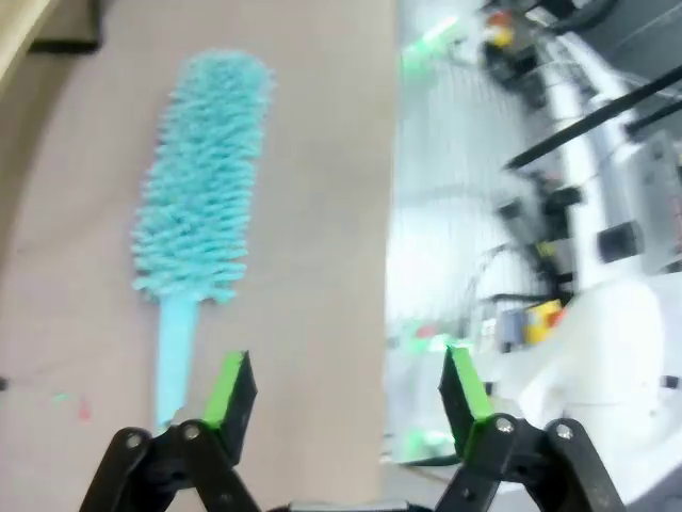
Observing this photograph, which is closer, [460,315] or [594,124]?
[594,124]

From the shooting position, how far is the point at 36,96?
0.326 metres

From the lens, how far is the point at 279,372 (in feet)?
1.290

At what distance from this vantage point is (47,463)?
265 mm

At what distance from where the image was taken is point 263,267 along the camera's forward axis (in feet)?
1.342

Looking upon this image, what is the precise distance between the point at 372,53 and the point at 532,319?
1.920ft

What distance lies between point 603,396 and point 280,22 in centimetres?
62.7

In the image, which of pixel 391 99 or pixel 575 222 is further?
pixel 575 222

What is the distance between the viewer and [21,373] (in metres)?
0.277

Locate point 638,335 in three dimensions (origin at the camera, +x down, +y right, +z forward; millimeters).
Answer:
(78, 318, 322)

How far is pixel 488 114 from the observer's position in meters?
0.836

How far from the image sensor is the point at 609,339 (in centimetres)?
33.7

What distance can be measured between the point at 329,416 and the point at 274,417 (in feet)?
0.207

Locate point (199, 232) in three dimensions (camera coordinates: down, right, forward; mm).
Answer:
(-29, -136, 354)

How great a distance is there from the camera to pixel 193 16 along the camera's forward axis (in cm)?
42.7

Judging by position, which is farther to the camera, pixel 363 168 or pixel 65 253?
pixel 363 168

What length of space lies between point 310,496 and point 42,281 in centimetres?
36.5
